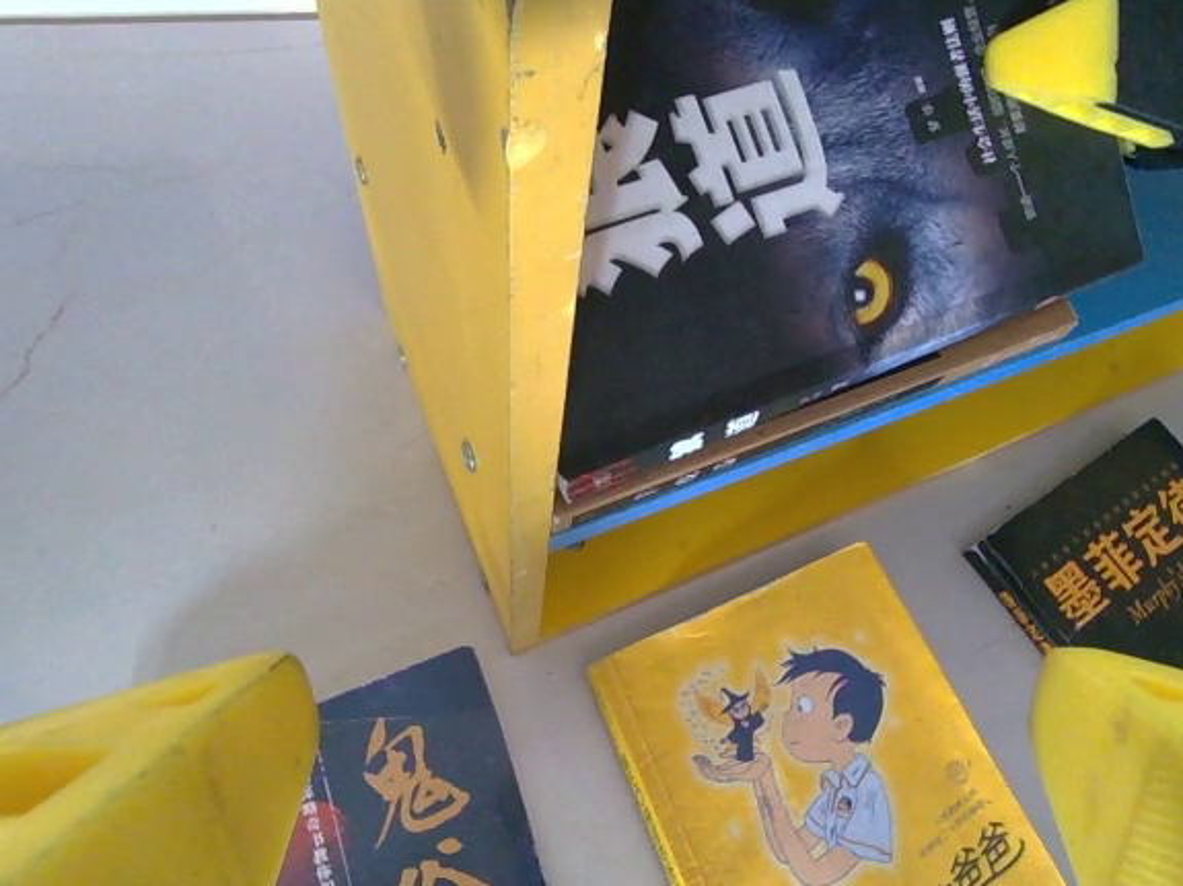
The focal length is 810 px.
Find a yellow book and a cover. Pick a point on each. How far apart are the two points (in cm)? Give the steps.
Yellow book: pixel (797, 741), depth ≈ 34.3 cm
Cover: pixel (414, 798), depth ≈ 31.0 cm
Gap across the image ≈ 15.4 cm
Depth gap = 34.3 − 31.0 = 3.3 cm
Straight-line distance = √(gap across the image² + depth gap²) = √(15.4² + 3.3²) = 15.7 cm
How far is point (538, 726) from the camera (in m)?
0.34
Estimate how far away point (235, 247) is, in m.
0.44
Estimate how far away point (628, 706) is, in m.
0.34
